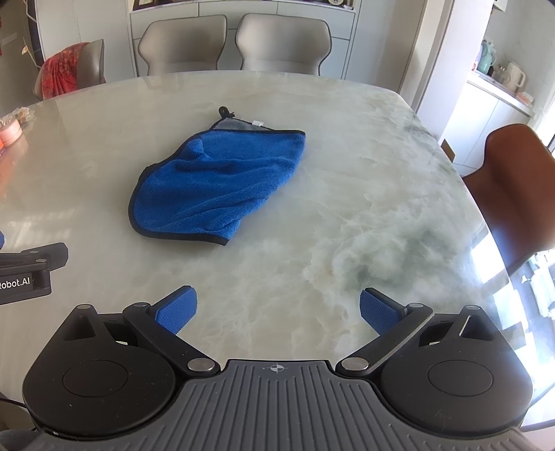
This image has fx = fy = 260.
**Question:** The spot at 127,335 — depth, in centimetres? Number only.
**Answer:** 7.0

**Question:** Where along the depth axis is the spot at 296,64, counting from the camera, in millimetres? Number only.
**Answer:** 1107

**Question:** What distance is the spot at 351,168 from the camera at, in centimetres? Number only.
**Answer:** 42.0

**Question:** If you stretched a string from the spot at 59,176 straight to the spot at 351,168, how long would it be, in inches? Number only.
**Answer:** 21.7

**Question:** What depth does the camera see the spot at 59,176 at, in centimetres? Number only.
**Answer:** 36.1

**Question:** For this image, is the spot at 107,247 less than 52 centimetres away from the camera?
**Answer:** yes

